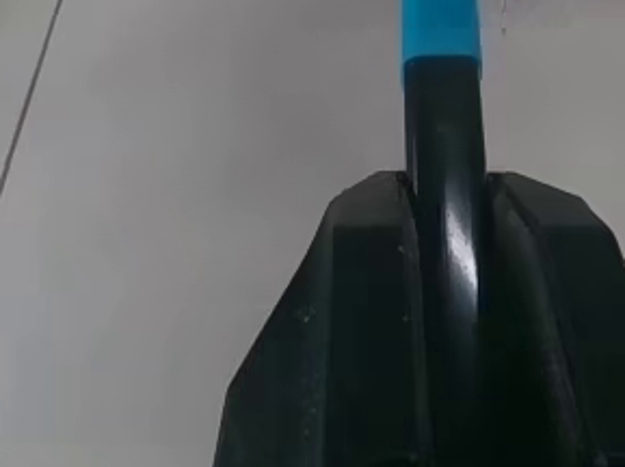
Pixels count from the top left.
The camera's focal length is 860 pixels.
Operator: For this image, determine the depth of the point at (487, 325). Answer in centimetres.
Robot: I'd say 8.1 cm.
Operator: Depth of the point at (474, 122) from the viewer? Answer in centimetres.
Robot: Roughly 9.6 cm from the viewpoint.
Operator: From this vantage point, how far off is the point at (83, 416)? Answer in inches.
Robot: The camera is 7.7 in from the point at (83, 416).
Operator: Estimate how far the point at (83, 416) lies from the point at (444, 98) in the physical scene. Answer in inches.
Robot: Roughly 5.1 in.
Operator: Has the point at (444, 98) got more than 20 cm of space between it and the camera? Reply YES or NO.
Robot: NO
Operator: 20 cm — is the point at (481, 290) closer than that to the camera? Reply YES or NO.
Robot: YES
